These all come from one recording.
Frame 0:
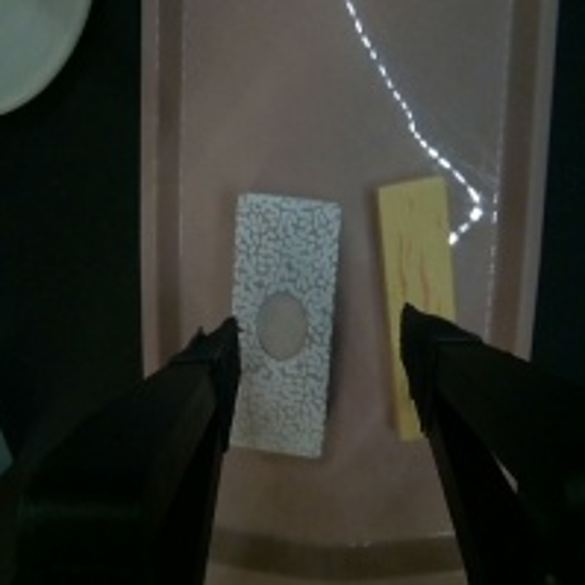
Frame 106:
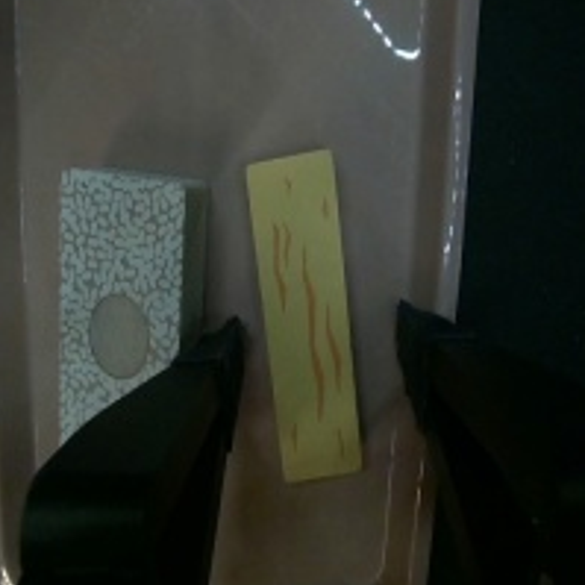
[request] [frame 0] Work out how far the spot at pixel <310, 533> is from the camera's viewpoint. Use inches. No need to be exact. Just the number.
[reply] 8
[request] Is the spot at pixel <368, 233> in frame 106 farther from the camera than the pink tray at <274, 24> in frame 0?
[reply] No.
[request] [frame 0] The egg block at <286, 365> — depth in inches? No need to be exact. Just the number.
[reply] 7
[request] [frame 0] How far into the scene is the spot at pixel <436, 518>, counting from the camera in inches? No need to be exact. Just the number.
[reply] 8
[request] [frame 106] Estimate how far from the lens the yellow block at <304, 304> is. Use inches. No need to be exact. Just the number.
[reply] 5
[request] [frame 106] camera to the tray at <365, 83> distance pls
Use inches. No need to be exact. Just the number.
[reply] 5
